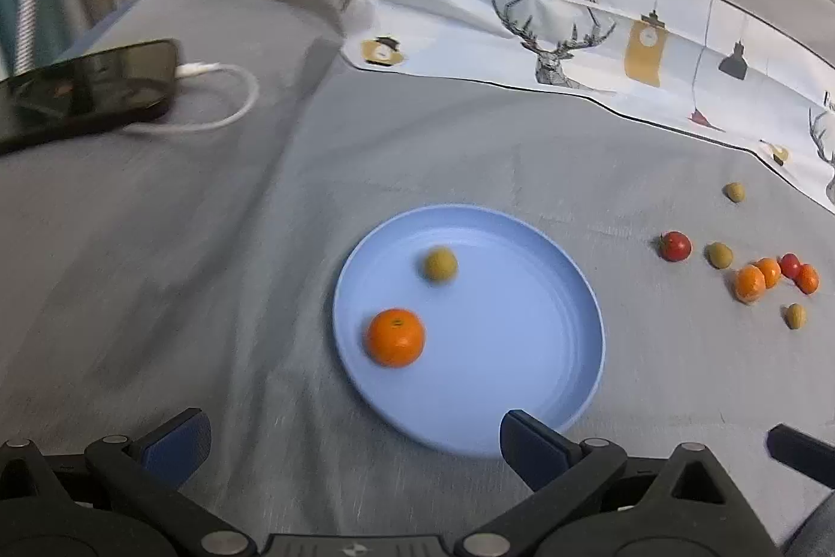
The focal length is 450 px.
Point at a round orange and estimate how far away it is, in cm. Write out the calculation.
Location: (395, 333)
Opposite edges: (365, 338), (424, 338)
Span in the image = 424 - 365 = 59 px
Physical span ≈ 3.8 cm
Depth = focal length · physical span / span in the image = 450 · 3.8 / 59 = 29.0 cm
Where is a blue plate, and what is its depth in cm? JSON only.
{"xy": [515, 330], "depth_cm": 31.2}
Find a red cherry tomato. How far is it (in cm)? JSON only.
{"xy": [675, 247], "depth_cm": 34.8}
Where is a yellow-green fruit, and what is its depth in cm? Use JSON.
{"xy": [439, 263], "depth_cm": 32.6}
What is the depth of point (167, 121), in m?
0.213
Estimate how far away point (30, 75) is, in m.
0.202
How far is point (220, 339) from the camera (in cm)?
28.5
